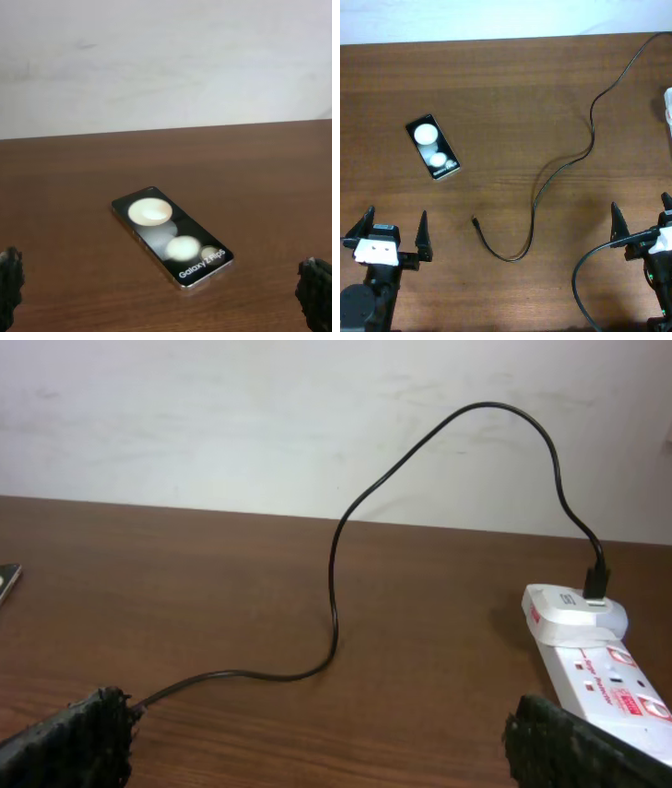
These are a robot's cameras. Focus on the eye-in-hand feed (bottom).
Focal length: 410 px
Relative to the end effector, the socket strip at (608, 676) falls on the right.
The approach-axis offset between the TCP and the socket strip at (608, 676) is 6.8 inches.
